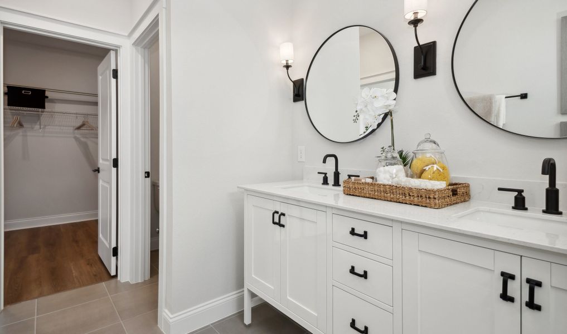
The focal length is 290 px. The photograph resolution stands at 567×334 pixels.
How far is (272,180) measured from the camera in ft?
7.34

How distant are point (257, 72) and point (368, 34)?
2.67 feet

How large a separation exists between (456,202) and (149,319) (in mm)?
2012

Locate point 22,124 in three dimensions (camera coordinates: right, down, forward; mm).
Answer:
(-3663, -591, 4020)

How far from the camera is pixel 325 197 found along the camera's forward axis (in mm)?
1426

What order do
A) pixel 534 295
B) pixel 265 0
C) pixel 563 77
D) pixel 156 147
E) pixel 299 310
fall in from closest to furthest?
pixel 534 295
pixel 563 77
pixel 299 310
pixel 265 0
pixel 156 147

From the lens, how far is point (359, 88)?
1.82 meters

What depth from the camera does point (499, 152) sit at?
4.16 ft

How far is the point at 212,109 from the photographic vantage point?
1.89m

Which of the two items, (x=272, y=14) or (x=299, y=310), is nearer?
(x=299, y=310)

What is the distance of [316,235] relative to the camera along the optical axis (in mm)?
1358

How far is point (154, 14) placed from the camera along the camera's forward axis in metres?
1.94

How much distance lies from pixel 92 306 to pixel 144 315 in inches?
17.3

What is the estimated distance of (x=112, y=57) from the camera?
8.14 feet

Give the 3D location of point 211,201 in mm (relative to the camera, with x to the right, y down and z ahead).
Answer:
(-478, 228, 1902)

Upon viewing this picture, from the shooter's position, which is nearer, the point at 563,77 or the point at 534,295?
the point at 534,295

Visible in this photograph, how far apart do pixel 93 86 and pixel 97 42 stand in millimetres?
2684

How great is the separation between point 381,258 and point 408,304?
174mm

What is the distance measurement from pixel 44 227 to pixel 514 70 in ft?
18.1

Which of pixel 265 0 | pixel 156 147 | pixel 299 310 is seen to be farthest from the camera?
pixel 156 147

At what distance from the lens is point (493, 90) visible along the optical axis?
4.17 ft

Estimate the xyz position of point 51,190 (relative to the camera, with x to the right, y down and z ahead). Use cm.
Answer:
(-348, 36, 429)

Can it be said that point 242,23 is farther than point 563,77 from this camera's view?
Yes
